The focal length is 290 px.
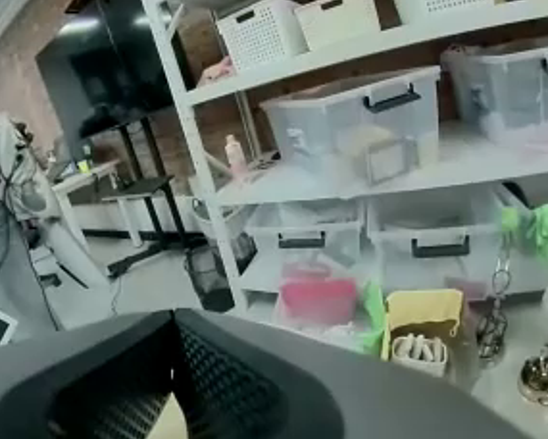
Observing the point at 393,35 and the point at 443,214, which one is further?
the point at 443,214

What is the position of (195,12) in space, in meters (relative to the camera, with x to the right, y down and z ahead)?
(-0.367, -1.135, 1.315)

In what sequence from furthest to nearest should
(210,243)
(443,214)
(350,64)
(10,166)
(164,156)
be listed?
(164,156) > (210,243) > (350,64) > (443,214) > (10,166)

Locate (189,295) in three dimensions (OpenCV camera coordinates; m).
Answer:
(-0.432, 0.418, 1.515)

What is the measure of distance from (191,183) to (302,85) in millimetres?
965

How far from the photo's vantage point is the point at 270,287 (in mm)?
1257

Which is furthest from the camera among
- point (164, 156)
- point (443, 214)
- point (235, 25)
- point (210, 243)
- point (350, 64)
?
point (164, 156)

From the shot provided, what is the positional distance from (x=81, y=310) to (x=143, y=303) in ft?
1.425

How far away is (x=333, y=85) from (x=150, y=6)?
81.6 centimetres

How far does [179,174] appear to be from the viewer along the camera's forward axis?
6.180 feet

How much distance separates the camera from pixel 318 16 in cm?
78.7

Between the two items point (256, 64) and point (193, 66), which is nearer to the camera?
point (256, 64)

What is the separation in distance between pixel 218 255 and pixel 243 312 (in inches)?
14.26

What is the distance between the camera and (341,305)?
1.118m

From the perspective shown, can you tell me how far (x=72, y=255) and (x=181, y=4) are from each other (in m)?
1.130

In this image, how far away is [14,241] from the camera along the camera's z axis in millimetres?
661

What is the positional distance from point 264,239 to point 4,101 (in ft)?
10.804

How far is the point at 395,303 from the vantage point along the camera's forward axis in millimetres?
982

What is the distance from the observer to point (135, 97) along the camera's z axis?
4.026ft

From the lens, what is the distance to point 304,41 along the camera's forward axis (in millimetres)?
968

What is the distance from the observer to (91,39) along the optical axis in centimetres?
111.3

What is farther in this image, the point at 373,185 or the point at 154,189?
the point at 154,189

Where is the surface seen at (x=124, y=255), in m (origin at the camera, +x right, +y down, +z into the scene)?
(-1.124, 0.307, 2.040)
